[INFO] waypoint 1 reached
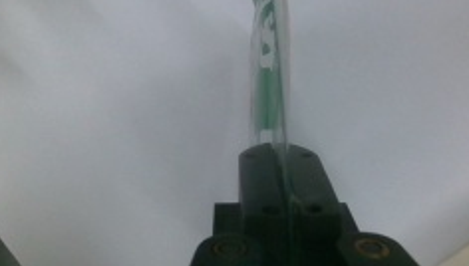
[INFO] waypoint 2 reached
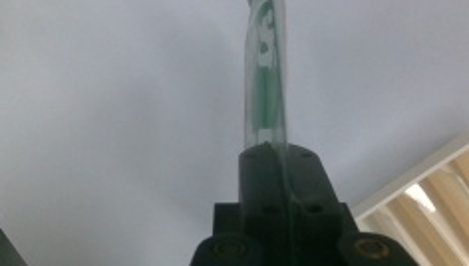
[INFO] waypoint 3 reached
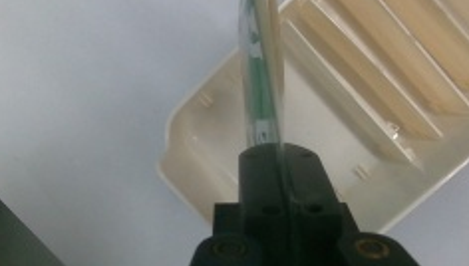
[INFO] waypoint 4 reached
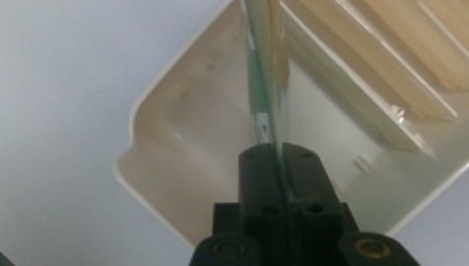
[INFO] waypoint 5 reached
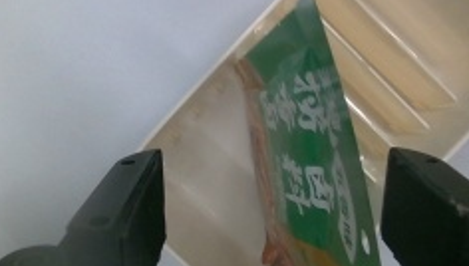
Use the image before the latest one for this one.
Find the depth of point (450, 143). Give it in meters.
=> The camera is 0.228 m from point (450, 143).
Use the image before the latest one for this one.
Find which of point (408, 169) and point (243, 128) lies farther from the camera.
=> Point (243, 128) is the farther one.
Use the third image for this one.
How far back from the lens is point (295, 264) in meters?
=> Roughly 0.082 m from the viewpoint.
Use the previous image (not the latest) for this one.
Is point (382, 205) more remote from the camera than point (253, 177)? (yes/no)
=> yes
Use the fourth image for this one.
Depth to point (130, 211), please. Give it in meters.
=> Roughly 0.315 m from the viewpoint.
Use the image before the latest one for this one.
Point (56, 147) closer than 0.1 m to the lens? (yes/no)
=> no
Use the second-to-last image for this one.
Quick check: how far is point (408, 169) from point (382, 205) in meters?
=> I'd say 0.025 m.
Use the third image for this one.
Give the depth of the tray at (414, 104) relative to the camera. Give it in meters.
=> It's about 0.320 m away.
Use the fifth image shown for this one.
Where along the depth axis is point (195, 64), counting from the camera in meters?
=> That's 0.342 m.
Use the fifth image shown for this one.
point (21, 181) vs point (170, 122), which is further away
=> Farther: point (21, 181)
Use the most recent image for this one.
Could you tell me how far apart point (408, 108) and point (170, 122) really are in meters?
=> Roughly 0.171 m in a straight line.
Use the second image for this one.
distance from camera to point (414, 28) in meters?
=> Estimated at 0.326 m.
